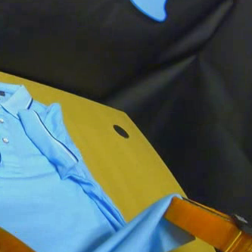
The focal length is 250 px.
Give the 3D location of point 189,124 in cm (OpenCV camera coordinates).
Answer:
(22.9, -0.7, 83.1)

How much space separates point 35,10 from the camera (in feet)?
1.402

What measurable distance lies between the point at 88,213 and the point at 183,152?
0.624 meters

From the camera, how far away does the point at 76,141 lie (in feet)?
1.435

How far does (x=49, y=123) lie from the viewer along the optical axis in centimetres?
41.0

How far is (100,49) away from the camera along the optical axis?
0.590 m

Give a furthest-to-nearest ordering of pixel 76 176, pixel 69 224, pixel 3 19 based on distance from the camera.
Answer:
pixel 3 19 > pixel 76 176 > pixel 69 224

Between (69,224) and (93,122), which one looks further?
(93,122)

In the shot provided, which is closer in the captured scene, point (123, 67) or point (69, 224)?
point (69, 224)

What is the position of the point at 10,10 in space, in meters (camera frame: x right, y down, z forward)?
(-0.198, -0.267, 0.397)

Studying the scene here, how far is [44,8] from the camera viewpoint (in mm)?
434

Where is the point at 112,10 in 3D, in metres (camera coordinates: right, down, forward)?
(0.001, -0.303, 0.533)

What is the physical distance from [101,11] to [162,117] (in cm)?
44.0

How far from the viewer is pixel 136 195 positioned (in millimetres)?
433

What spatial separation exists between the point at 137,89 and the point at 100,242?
0.561 meters

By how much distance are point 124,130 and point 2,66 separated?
1.180 feet

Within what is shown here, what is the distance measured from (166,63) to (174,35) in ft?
0.340

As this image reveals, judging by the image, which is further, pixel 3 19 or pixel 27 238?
pixel 3 19

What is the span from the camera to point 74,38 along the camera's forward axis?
52.7 cm

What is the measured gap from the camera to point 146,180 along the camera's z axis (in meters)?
0.507

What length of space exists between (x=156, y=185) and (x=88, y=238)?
0.908ft

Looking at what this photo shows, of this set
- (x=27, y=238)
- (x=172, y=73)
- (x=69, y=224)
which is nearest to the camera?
(x=27, y=238)

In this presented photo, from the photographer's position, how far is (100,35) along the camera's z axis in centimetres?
56.4
